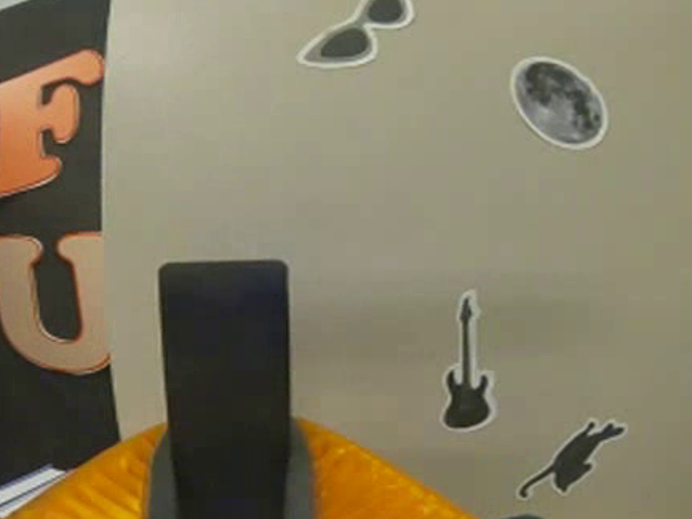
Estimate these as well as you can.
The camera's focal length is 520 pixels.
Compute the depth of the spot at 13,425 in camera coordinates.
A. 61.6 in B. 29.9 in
B.
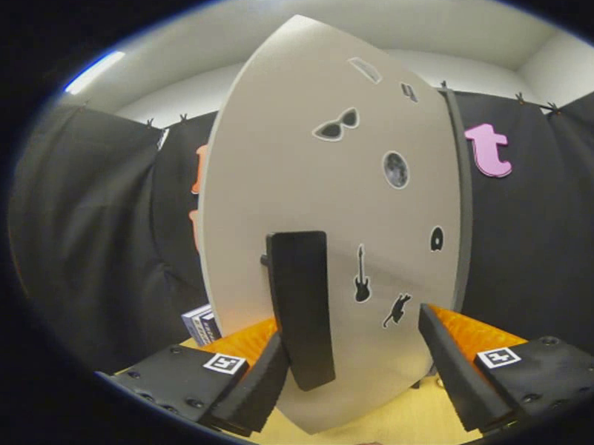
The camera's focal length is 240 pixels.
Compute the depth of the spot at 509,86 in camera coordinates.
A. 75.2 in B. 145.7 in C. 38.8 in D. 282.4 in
C.
